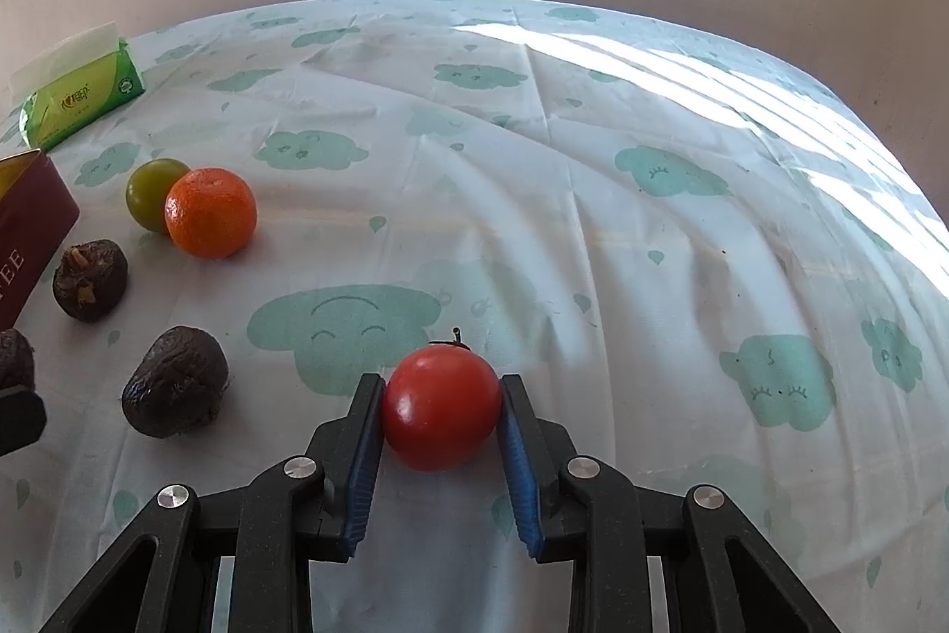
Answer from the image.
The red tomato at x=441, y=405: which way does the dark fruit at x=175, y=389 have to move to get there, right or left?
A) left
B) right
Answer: B) right
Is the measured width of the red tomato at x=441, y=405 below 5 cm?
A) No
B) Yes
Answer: B) Yes
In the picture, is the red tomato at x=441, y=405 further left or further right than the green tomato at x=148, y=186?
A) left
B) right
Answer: B) right
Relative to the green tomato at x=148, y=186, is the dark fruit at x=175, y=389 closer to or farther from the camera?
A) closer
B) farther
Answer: A) closer
